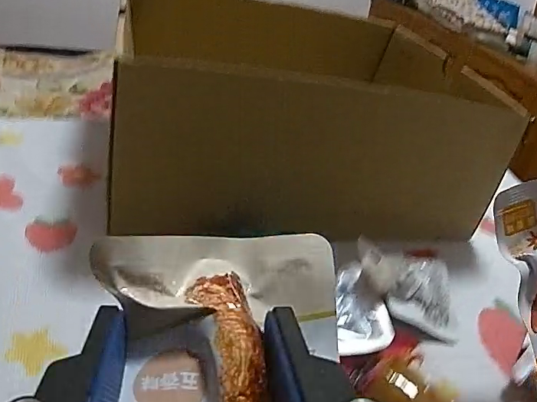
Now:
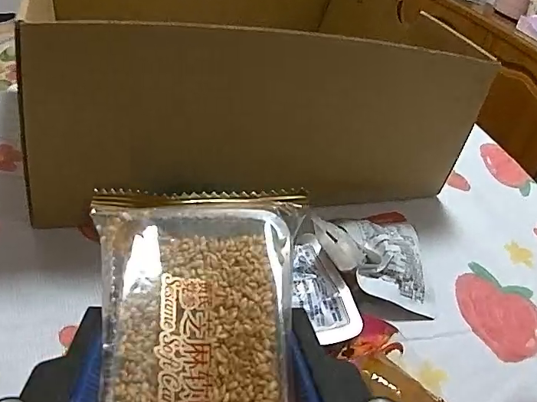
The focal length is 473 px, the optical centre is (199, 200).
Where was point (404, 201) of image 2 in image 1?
[439, 241]
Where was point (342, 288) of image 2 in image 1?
[379, 308]
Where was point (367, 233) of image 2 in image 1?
[401, 264]
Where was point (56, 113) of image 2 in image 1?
[141, 137]
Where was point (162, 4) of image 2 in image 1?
[231, 52]
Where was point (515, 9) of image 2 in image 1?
out of view
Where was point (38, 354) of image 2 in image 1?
hidden
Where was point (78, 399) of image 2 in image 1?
on the gripper
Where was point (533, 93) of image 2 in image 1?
out of view
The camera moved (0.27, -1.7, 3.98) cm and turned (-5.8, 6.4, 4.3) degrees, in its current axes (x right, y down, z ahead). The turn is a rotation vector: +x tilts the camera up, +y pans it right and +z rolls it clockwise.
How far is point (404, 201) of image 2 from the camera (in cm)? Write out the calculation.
In image 1: (439, 241)
Lens distortion: too large to triangulate
Depth: about 33.3 cm
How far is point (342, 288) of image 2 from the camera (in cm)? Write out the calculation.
In image 1: (379, 308)
Lens distortion: too large to triangulate
Depth: about 23.2 cm
